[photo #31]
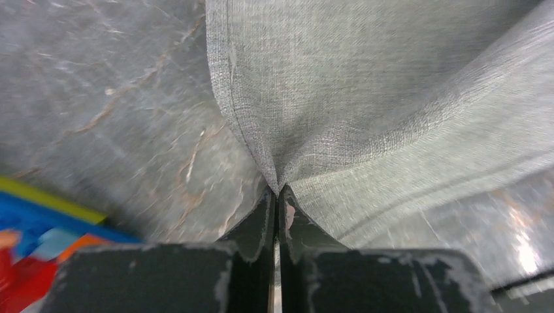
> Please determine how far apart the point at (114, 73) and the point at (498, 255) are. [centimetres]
25.8 cm
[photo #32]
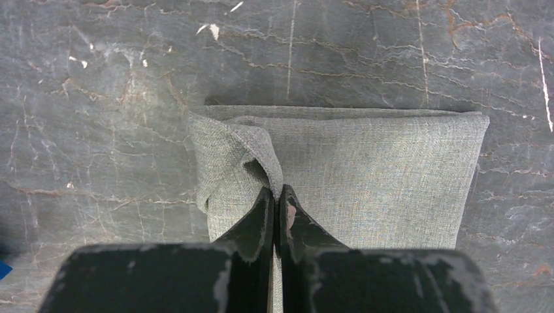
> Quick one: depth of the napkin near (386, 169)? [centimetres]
19.2 cm
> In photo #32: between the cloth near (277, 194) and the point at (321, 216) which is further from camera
the point at (321, 216)
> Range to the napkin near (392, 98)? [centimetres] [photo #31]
15.5 cm
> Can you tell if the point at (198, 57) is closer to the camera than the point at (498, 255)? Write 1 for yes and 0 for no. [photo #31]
1
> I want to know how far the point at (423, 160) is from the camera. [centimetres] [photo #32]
19.1 cm
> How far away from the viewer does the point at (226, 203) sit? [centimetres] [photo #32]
18.3 cm
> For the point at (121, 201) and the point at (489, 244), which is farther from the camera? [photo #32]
the point at (489, 244)
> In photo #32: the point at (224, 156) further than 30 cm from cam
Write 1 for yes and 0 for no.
0
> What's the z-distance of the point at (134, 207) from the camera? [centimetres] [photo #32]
18.2 cm
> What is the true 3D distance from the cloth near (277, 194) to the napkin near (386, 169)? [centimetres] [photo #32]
9.7 cm
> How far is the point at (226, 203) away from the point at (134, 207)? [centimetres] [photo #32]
6.0 cm
